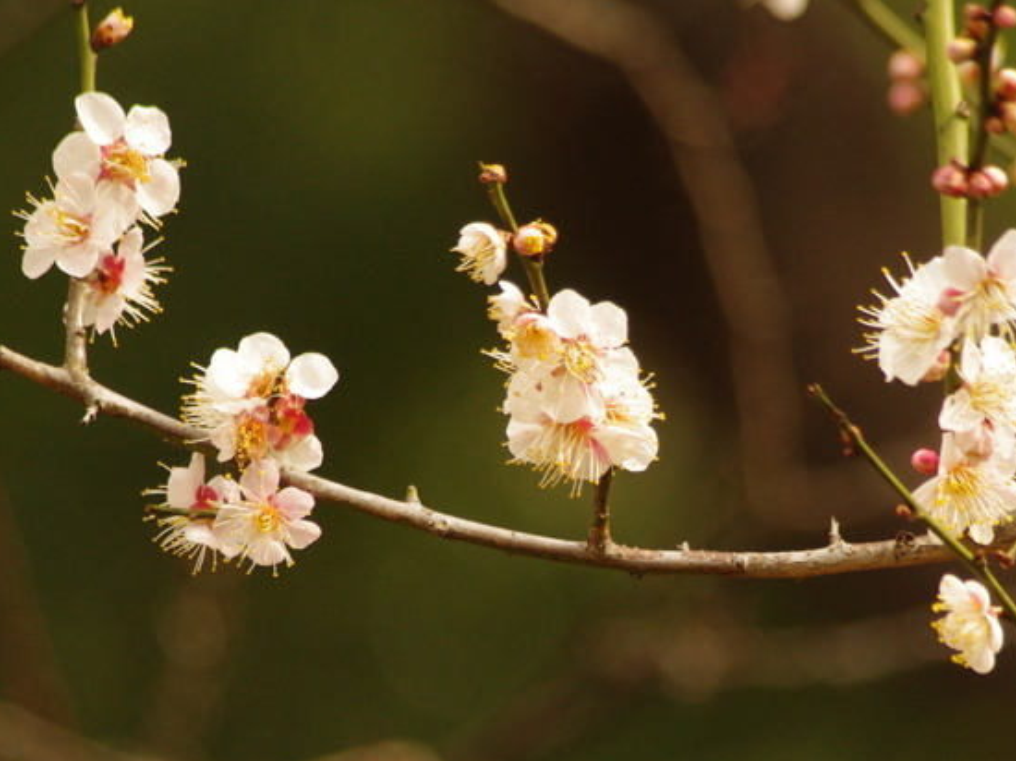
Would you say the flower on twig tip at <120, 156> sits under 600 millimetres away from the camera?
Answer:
Yes
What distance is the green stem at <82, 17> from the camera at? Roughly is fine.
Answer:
277 millimetres
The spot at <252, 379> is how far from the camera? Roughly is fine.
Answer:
269 millimetres
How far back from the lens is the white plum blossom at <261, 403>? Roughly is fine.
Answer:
268 millimetres
